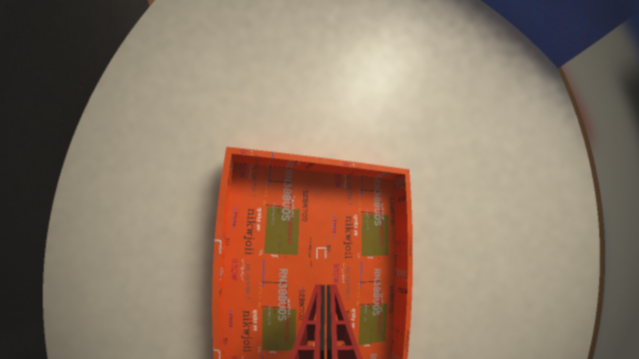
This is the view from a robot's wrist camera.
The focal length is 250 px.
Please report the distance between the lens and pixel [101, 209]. Its depth is about 12.2 cm.
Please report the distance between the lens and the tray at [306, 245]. Its depth is about 15.1 cm.
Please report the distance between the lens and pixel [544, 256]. Its depth is about 21.8 cm.
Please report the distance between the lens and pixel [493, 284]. Its depth is about 18.4 cm.
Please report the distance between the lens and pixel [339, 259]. Its depth is about 15.4 cm.
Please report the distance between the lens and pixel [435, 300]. Its depth is about 16.6 cm.
